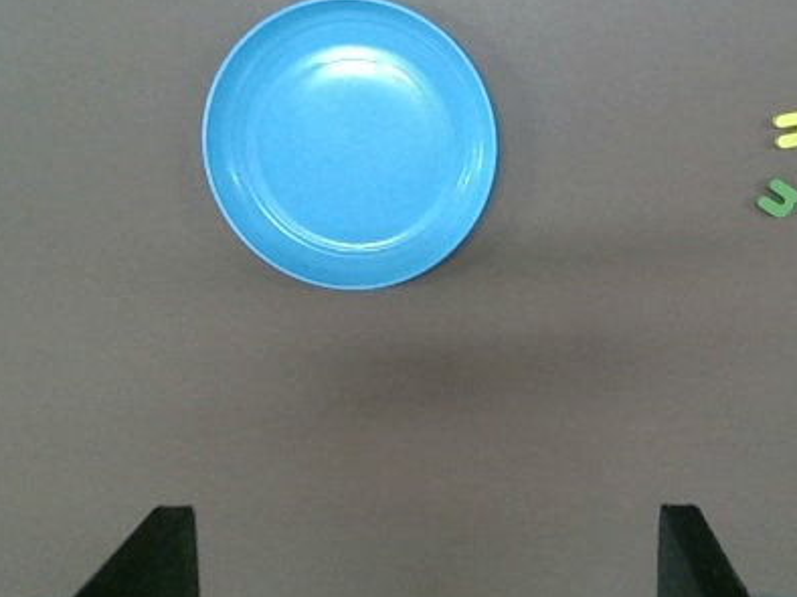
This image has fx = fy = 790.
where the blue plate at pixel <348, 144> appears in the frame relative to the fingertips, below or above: above
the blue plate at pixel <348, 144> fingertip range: 40.5 cm
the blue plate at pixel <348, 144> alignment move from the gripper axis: 8.1 cm to the left / 8.4 cm up
